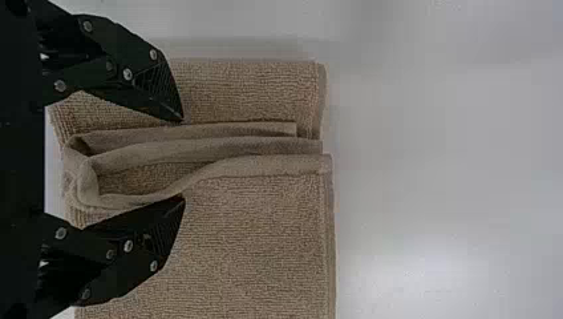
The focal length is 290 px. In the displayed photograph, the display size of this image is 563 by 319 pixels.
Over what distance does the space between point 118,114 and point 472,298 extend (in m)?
0.355

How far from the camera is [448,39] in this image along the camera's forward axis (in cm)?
23.3

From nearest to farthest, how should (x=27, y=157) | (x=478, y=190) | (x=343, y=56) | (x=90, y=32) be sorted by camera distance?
(x=27, y=157), (x=90, y=32), (x=343, y=56), (x=478, y=190)

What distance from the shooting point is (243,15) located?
20.9cm

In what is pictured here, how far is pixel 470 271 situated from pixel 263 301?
209 mm

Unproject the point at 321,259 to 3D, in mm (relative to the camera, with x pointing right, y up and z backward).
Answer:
(26, -73, -208)

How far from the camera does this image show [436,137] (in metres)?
0.248

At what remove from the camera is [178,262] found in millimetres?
206

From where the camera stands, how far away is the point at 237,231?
0.207 m

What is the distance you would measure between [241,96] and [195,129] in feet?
0.126

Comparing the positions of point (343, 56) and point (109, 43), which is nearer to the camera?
point (109, 43)

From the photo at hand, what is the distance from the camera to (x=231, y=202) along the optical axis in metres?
0.202

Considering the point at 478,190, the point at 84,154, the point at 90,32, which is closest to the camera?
the point at 90,32

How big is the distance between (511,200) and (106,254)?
1.068 ft

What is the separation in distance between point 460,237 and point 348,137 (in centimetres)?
14.9

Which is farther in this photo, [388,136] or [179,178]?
[388,136]

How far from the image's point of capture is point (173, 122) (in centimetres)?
19.3

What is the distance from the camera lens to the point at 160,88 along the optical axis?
15.4 cm

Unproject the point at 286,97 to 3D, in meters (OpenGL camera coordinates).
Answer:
(0.000, 0.042, -0.202)

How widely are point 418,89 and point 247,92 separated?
0.142 metres

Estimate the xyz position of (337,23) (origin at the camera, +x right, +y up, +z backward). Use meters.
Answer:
(0.040, 0.103, -0.219)

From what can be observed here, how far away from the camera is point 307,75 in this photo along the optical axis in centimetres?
19.9

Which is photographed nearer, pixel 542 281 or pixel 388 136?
pixel 388 136
